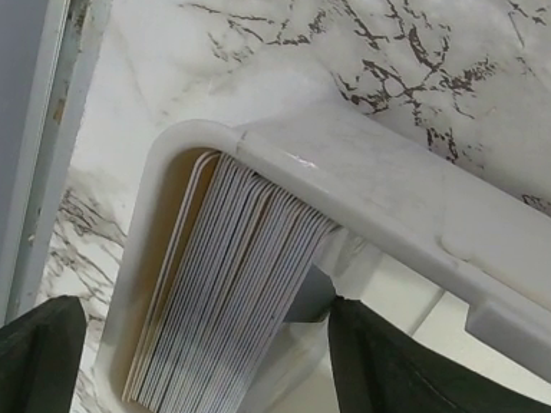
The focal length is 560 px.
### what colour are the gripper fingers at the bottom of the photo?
black

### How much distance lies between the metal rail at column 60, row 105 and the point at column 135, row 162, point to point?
5.7 centimeters

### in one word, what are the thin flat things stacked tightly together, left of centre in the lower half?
cards

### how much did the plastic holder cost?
can't tell from the photo

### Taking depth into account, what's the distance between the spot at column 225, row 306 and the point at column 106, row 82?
10.4 centimeters

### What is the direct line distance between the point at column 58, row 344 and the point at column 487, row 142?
11.4 centimeters

